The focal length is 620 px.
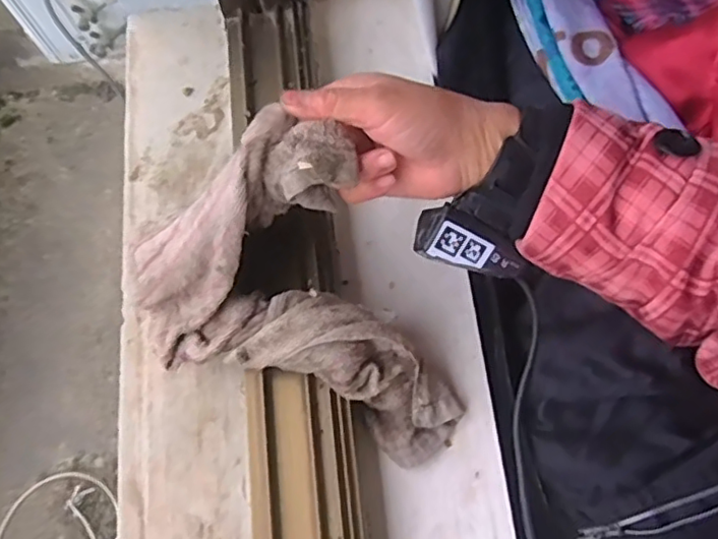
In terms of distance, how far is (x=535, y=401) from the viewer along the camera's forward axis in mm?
485

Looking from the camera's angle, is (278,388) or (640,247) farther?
(278,388)

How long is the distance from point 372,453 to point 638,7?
1.332ft

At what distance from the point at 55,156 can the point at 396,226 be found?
55.28 inches

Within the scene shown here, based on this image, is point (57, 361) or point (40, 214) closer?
point (57, 361)

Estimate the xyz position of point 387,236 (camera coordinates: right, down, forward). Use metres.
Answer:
(0.023, -0.027, 0.502)

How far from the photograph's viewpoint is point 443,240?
36.4cm

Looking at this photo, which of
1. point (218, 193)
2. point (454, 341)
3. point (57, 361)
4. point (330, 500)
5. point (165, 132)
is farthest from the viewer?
point (57, 361)

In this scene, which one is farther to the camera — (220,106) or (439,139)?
(220,106)

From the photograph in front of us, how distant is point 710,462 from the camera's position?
424mm

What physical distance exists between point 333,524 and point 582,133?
292mm

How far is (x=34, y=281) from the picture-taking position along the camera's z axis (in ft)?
5.001

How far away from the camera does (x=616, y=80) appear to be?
459mm

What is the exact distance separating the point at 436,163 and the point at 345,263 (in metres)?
0.171

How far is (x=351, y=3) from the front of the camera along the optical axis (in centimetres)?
59.8

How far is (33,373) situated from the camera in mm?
1433

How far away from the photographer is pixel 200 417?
47.3 cm

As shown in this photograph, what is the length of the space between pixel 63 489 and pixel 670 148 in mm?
1380

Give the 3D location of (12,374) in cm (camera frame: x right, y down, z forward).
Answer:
(-81.0, 24.6, 145.0)

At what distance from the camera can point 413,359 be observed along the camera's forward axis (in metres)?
0.424

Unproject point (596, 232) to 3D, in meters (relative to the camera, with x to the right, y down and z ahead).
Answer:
(0.129, -0.020, 0.337)

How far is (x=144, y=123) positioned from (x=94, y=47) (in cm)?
75.4

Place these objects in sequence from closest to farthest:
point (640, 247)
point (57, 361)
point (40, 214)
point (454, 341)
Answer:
point (640, 247) → point (454, 341) → point (57, 361) → point (40, 214)
